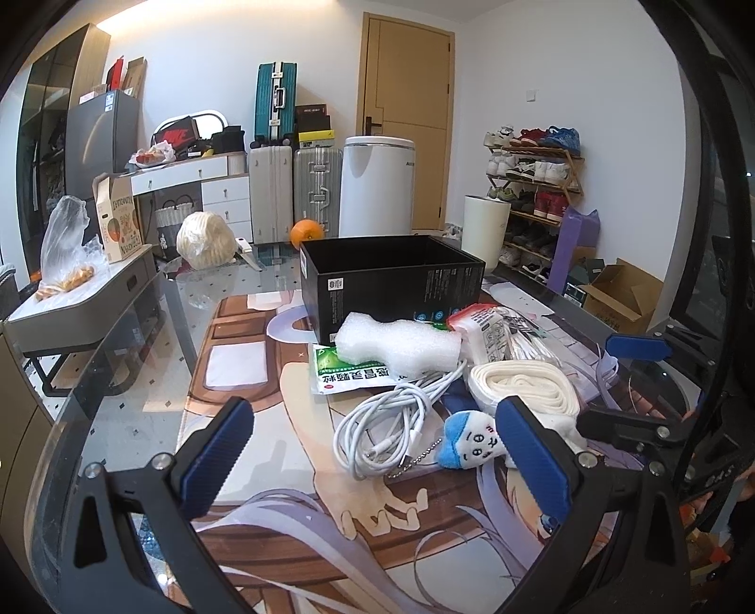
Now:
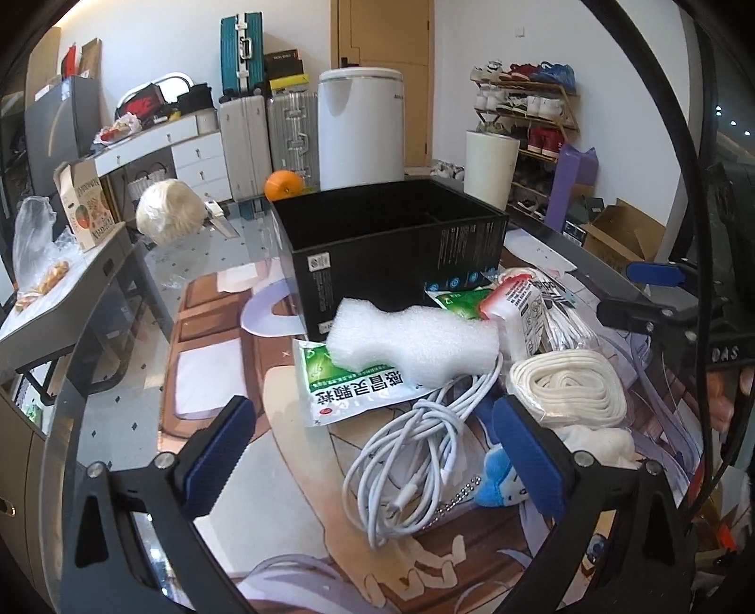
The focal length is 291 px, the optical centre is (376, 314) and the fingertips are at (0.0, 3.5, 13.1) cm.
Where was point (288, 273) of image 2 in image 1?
[308, 299]
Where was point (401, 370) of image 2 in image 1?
[388, 365]
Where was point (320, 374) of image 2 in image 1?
[327, 364]
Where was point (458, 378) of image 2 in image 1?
[432, 375]
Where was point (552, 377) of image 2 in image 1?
[509, 379]
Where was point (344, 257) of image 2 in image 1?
[354, 283]
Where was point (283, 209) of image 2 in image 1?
[311, 246]
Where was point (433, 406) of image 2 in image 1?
[408, 386]
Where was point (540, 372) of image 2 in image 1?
[497, 374]
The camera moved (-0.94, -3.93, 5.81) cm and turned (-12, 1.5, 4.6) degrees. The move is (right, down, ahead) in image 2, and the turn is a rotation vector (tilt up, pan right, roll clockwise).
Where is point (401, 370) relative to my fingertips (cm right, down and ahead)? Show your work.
Same point in image 1: (388, 365)
Lens distortion: small
Corrected for the turn = (388, 365) rotated by (12, -1.5, -4.6) degrees = (382, 303)
Parallax in y = 303 - 370 = -67 px
Pixels from centre = 303 - 314 = -11 px
Depth = (focal length · move down - pixels from centre · move ahead) / parallax = (291 · (-3.93) - (-11) · 5.81) / (-67) = (-1143.63 - (-63.91)) / (-67) = -1079.72 / (-67) = 16.1 cm
Right of the camera = (x - centre x) · depth / focal length = (401 - 376) · 16.1 / 291 = 1.4 cm
Down from the camera = (y - centre y) · depth / focal length = (370 - 314) · 16.1 / 291 = 3.1 cm
Offset = (right, down, depth) - fingertips = (1.4, 3.1, 16.1) - (0.0, 3.5, 13.1) = (1.4, -0.4, 3.0) cm
If I closed now, would that point be between the fingertips? no
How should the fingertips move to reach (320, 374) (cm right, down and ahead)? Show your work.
Same point in image 1: (327, 364)
Lens distortion: small
Corrected for the turn = (327, 364) rotated by (12, -1.5, -4.6) degrees = (322, 307)
Parallax in y = 307 - 374 = -67 px
Pixels from centre = 307 - 314 = -7 px
Depth = (focal length · move down - pixels from centre · move ahead) / parallax = (291 · (-3.93) - (-7) · 5.81) / (-67) = (-1143.63 - (-40.67)) / (-67) = -1102.96 / (-67) = 16.5 cm
Right of the camera ≈ -3.3 cm
Down from the camera ≈ 3.5 cm
Offset = (right, down, depth) - fingertips = (-3.3, 3.5, 16.5) - (0.0, 3.5, 13.1) = (-3.3, 0.0, 3.4) cm
If I closed now, would that point be between the fingertips? no
